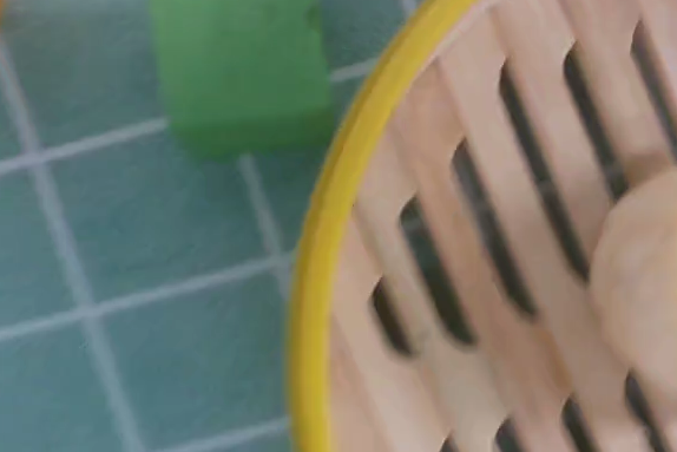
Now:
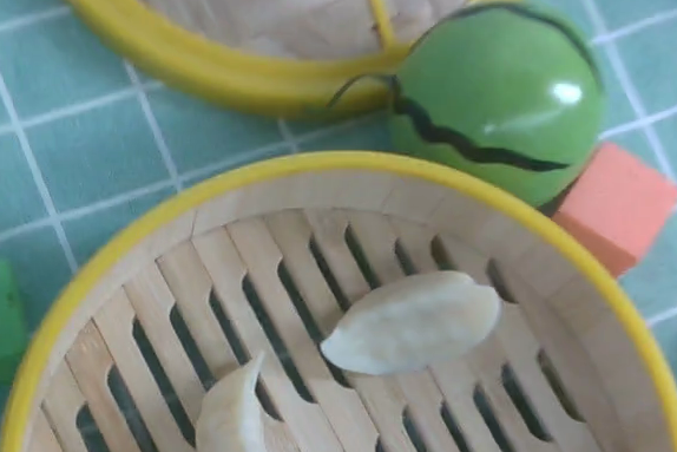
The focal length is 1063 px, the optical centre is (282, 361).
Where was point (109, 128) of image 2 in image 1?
out of view
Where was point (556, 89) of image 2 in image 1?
out of view
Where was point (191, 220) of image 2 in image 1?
out of view
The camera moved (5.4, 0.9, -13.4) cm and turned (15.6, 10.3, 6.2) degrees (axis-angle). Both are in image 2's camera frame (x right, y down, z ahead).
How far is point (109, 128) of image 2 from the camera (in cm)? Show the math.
Match in image 1: out of view, so can't triangulate
Depth ≈ 41.5 cm
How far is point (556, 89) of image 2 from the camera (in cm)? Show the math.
Match in image 1: out of view, so can't triangulate
Depth ≈ 35.6 cm
